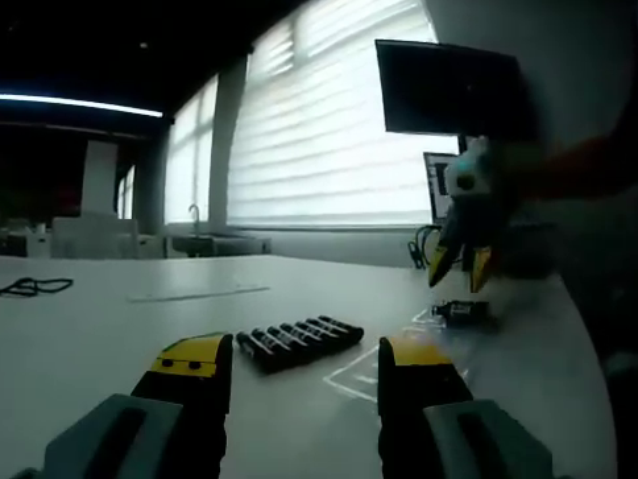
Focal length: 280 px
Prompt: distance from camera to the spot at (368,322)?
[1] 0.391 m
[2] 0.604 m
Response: [1]

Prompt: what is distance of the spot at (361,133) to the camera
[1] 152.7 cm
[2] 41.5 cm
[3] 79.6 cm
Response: [1]

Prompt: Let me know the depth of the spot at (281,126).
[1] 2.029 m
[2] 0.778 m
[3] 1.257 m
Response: [1]

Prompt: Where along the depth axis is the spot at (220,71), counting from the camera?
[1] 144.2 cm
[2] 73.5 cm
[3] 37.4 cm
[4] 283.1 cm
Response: [4]

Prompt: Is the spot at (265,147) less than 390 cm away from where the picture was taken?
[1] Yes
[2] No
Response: [1]

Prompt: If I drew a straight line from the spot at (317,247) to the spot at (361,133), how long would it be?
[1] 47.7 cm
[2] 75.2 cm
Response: [2]

